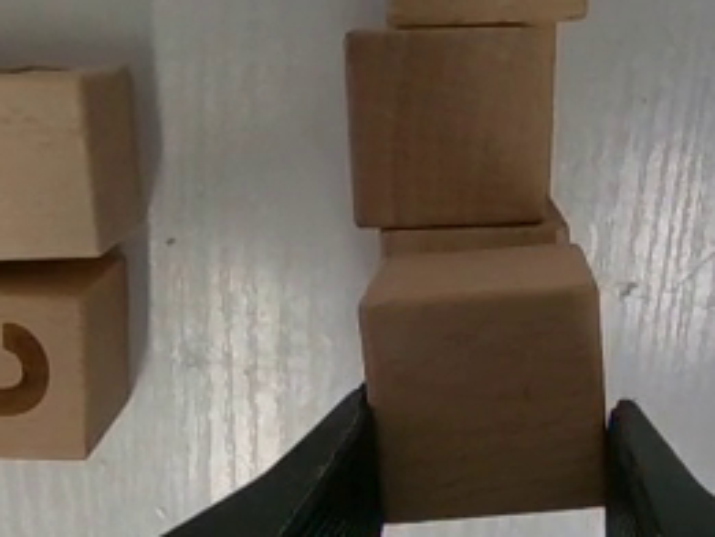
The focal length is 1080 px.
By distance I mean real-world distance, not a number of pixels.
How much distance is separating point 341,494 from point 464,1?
0.080 meters

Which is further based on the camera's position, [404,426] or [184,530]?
[404,426]

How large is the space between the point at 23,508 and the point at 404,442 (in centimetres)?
11.6

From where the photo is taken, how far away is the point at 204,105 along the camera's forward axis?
20.8cm

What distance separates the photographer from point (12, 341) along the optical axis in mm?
191

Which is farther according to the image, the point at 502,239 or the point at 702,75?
the point at 702,75

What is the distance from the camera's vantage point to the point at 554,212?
17.1cm

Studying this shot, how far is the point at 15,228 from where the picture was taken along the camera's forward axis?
7.30 inches

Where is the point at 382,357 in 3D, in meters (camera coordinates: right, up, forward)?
(0.004, -0.012, 0.142)

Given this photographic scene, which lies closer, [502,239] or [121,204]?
[502,239]

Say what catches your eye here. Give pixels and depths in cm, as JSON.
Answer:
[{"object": "wood block tower", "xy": [456, 124], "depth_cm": 16.3}, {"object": "plain top cube", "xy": [480, 371], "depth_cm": 14.0}]

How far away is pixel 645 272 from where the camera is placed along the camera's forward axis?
0.211m

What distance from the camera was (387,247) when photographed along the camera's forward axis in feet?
0.550

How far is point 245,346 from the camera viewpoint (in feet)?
0.720

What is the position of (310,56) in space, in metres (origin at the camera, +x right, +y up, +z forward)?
(-0.008, 0.039, 0.205)

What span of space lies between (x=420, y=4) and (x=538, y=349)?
0.055 m

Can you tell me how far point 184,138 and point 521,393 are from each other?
97mm

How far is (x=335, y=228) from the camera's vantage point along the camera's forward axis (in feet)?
0.698
